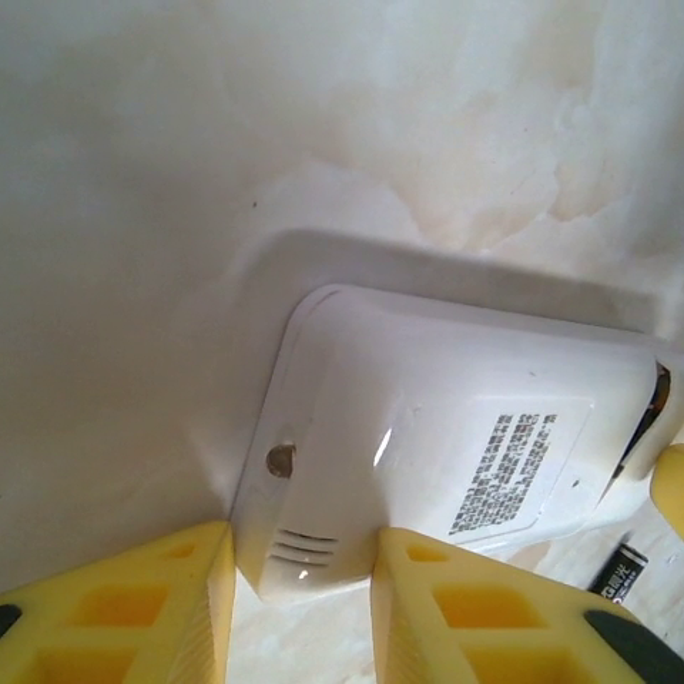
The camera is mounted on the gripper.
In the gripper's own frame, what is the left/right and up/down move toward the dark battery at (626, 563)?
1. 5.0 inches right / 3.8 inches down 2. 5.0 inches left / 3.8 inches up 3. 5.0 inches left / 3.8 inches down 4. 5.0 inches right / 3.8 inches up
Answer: 1
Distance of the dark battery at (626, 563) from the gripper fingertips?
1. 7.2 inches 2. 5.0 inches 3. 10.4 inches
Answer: 1
